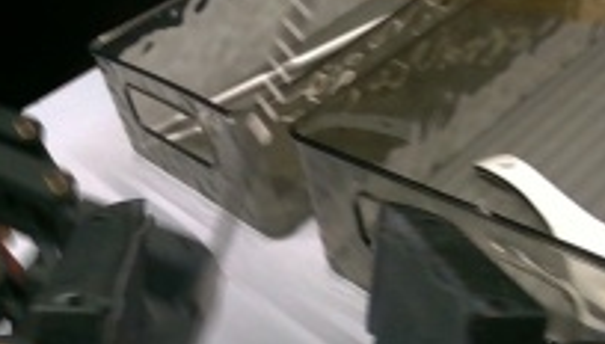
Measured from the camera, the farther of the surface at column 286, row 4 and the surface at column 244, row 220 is the surface at column 286, row 4.
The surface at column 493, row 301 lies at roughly 72 millimetres from the camera.
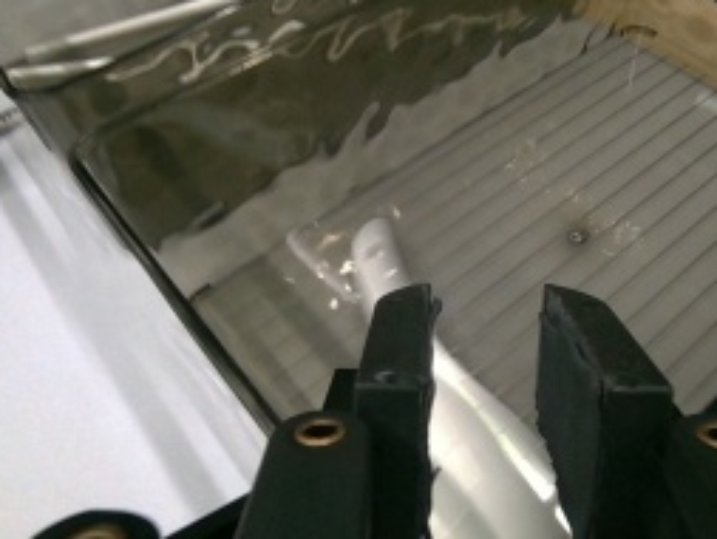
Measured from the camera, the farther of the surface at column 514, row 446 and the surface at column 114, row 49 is the surface at column 114, row 49.
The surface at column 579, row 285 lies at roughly 210 millimetres from the camera.
